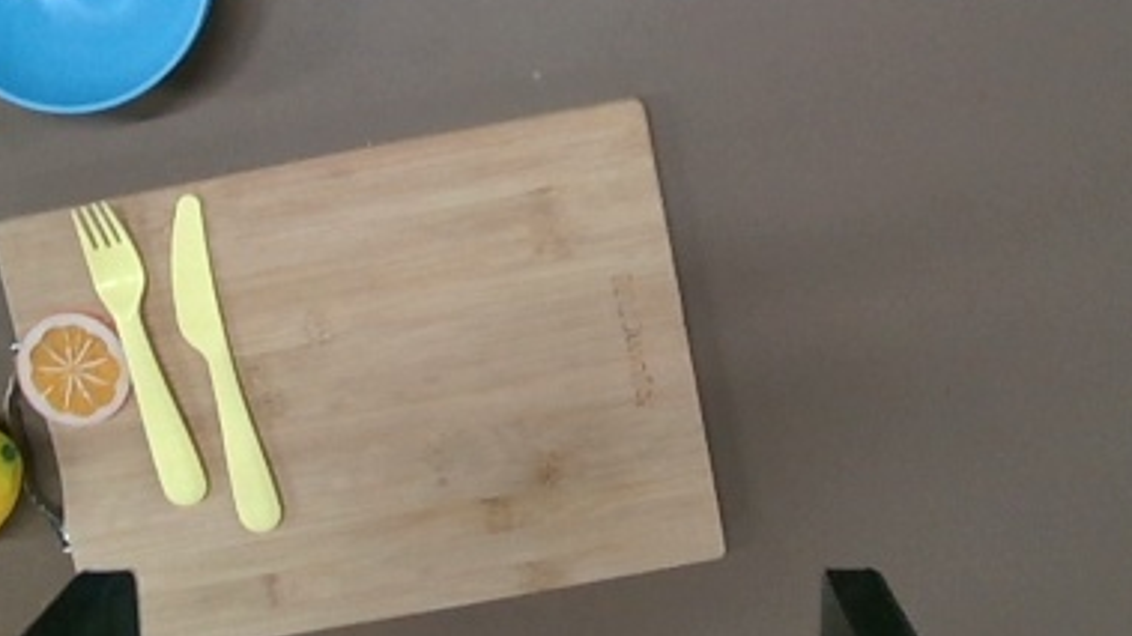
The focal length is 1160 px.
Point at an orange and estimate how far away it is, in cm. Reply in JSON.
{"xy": [73, 371], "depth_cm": 57.7}
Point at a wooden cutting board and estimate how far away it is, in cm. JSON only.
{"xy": [458, 326], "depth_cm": 57.9}
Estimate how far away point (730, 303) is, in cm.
58.7
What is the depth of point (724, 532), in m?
0.599
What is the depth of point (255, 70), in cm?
57.7
